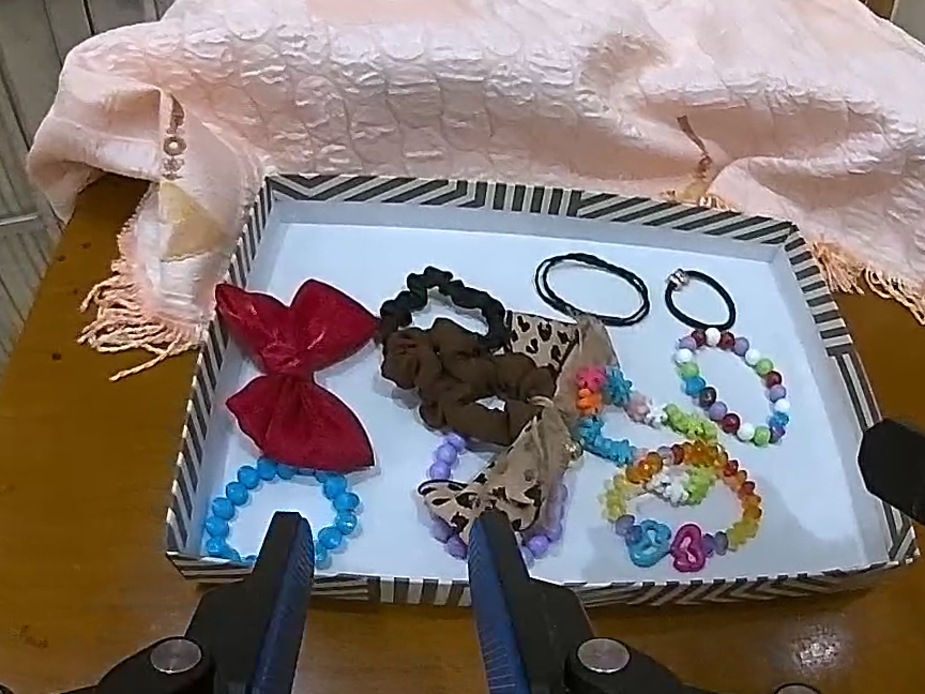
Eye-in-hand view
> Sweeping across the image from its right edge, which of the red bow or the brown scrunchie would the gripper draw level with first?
the brown scrunchie
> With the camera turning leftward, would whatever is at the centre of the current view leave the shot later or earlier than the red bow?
earlier
